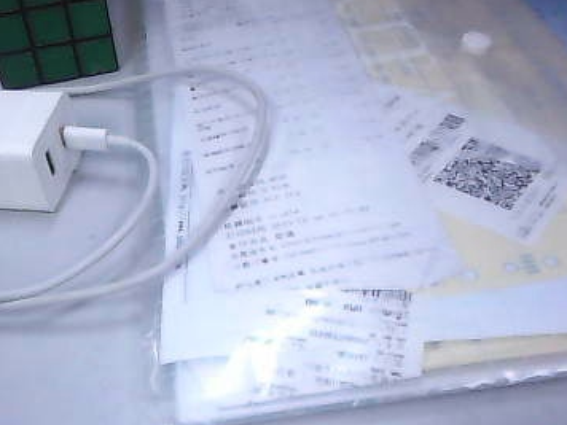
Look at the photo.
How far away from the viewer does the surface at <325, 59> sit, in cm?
33.0cm
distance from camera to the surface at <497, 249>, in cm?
24.3cm
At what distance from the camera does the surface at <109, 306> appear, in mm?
243mm
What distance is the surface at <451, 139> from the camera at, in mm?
284mm
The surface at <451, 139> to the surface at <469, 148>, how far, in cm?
0.8cm
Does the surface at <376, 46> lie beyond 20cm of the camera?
yes
